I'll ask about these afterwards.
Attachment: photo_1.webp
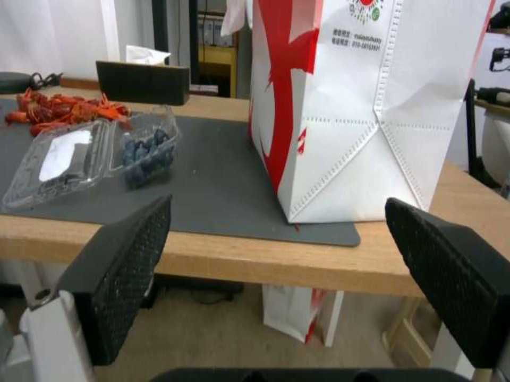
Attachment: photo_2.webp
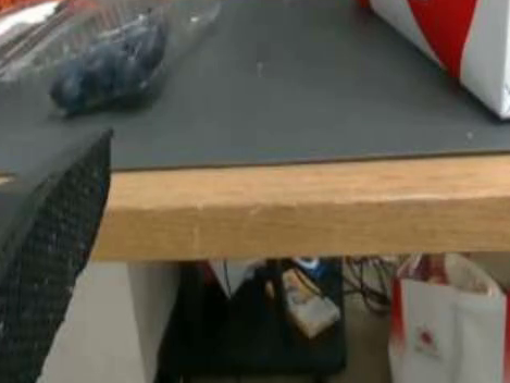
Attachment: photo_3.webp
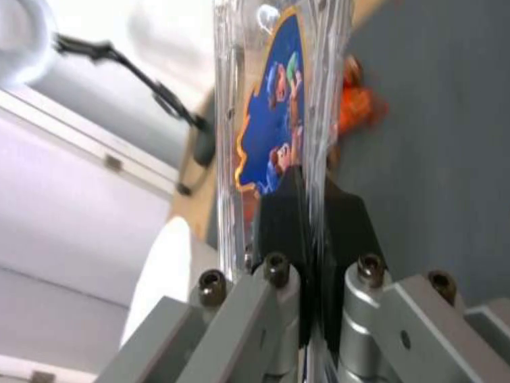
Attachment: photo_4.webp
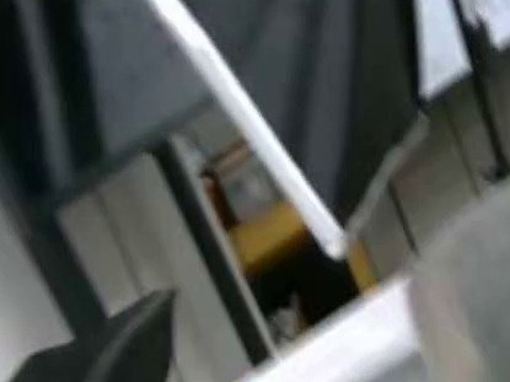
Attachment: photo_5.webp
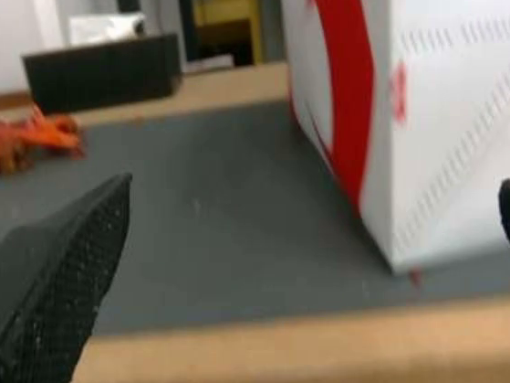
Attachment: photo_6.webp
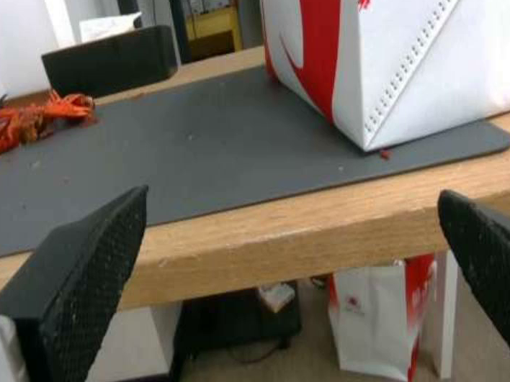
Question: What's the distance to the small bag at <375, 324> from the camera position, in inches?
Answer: about 38.2 inches

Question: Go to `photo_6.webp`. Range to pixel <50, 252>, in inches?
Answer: about 3.4 inches

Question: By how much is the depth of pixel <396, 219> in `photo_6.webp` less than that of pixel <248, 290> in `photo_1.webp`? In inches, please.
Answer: 45.0 inches

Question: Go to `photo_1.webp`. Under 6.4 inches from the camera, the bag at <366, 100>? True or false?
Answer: false

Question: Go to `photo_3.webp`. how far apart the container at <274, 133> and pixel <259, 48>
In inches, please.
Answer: about 1.3 inches

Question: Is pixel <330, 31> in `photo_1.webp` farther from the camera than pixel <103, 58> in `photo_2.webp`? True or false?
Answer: false

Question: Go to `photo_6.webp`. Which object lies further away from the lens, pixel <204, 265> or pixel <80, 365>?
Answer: pixel <204, 265>

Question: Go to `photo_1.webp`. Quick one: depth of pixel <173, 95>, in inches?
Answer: about 28.2 inches

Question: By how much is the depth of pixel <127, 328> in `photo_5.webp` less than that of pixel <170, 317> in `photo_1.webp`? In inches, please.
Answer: 36.0 inches

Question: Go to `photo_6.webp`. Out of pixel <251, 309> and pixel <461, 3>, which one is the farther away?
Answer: pixel <251, 309>

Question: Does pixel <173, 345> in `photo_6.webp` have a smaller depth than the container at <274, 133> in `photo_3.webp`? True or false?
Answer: false

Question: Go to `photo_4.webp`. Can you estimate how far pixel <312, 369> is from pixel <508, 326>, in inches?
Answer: about 4.2 inches

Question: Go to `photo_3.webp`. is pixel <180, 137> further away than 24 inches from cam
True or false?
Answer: true

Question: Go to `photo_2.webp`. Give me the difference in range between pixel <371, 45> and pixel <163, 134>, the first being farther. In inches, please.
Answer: about 3.8 inches

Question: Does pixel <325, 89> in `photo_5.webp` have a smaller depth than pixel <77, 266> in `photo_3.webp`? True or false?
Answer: true

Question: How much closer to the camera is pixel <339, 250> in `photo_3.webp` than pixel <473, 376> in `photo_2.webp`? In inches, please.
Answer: 35.4 inches

